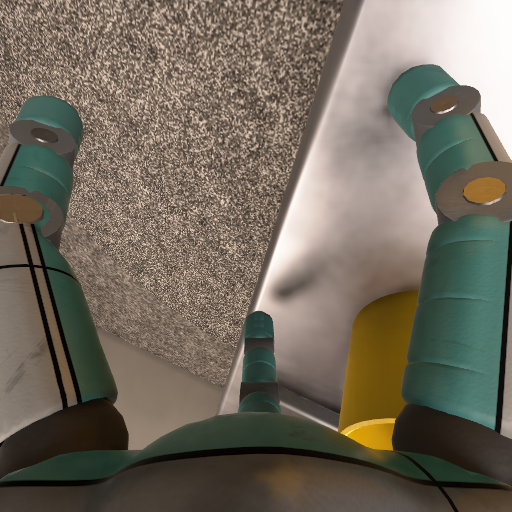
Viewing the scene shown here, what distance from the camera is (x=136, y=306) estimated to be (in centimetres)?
184.8

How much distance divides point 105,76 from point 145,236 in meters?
0.668

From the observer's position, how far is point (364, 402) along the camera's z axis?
125 mm

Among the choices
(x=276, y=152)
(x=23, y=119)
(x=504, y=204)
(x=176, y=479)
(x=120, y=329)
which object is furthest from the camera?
(x=120, y=329)

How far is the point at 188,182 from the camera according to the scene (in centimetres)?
115.9

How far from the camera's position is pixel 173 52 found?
2.947ft

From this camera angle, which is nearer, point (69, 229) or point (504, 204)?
point (504, 204)

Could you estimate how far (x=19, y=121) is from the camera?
0.280ft

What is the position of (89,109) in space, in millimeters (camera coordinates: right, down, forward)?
(-631, -555, 1123)

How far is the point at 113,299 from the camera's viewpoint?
189.8 centimetres

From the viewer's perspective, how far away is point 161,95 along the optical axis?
991 millimetres

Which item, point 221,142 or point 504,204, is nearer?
point 504,204

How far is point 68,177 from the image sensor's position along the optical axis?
8.5cm

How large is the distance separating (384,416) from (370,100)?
122mm

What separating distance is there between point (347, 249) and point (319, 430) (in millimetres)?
132

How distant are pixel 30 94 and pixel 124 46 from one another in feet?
1.762

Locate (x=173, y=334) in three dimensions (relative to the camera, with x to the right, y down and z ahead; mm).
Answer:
(-526, 501, 1890)

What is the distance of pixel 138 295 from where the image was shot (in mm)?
1766

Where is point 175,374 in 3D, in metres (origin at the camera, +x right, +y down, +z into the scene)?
(-0.567, 0.834, 2.086)

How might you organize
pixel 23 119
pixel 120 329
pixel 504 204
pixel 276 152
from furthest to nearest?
1. pixel 120 329
2. pixel 276 152
3. pixel 23 119
4. pixel 504 204

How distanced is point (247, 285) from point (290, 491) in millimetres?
1366

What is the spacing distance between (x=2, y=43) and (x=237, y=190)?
1015 mm

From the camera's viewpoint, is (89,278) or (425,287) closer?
(425,287)
